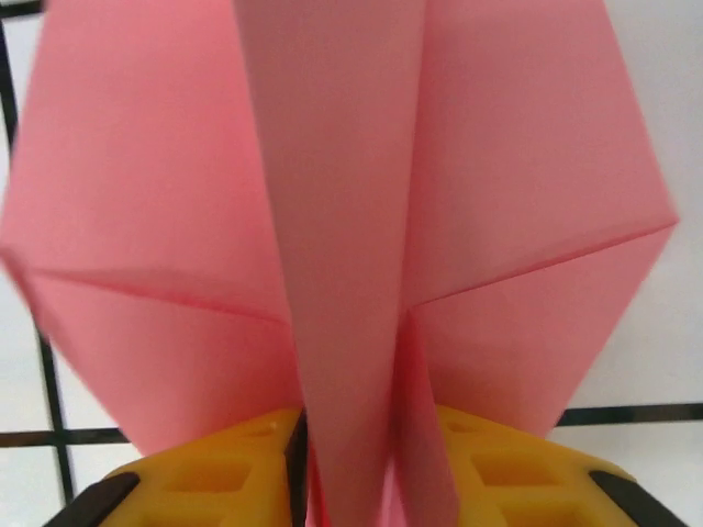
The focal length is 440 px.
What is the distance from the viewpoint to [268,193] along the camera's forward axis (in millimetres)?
86

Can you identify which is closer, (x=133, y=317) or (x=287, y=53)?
(x=287, y=53)

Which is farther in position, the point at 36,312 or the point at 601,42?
the point at 36,312

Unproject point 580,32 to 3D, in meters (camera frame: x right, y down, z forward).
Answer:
(0.043, -0.044, 0.081)

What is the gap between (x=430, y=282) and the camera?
0.089m

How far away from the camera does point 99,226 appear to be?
97 millimetres

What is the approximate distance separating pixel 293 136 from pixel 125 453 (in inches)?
3.39

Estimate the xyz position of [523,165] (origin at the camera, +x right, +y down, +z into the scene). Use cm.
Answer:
(3.4, -2.0, 8.5)

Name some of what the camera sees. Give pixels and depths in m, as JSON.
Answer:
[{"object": "slim pink-red folded paper plane", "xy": [341, 198], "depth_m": 0.082}]

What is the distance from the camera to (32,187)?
9.8cm

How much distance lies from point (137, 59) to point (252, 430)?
8.1cm

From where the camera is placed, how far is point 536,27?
0.081m

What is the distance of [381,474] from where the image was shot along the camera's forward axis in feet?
0.304

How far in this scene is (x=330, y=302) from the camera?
0.083 metres

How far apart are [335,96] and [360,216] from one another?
23mm

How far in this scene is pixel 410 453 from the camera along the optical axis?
0.277 ft

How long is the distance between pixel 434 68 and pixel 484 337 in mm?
55
